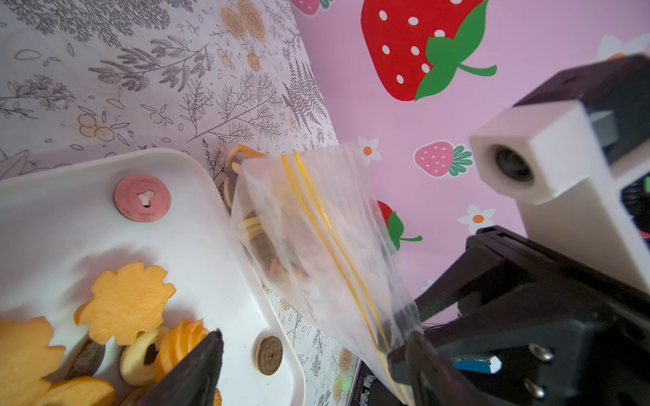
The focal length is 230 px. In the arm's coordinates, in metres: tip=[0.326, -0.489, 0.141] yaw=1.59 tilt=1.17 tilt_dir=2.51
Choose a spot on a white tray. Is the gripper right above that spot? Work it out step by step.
White tray: at (66, 234)
Spot straight below the gripper: (189, 324)
Gap right in the image: about -0.068 m
Gap up in the image: about 0.046 m
Image right, in the arm's axes = (cos(yaw), sin(yaw)) = (cos(1.59), sin(1.59)) = (-0.019, 1.000)
Image up, in the arm's axes = (-sin(yaw), cos(yaw)) = (-1.000, -0.019)
Move = gap right * image right + gap up * image up = -0.068 * (-0.019, 1.000) + 0.046 * (-1.000, -0.019) = (-0.045, -0.069) m
Goal = tip + move = (0.326, -0.489) + (-0.045, -0.069) = (0.281, -0.558) m
Distance to move = sqrt((-0.045)^2 + (-0.069)^2) = 0.082 m
Lined up (within 0.02 m)? 0.082 >= 0.02, so no
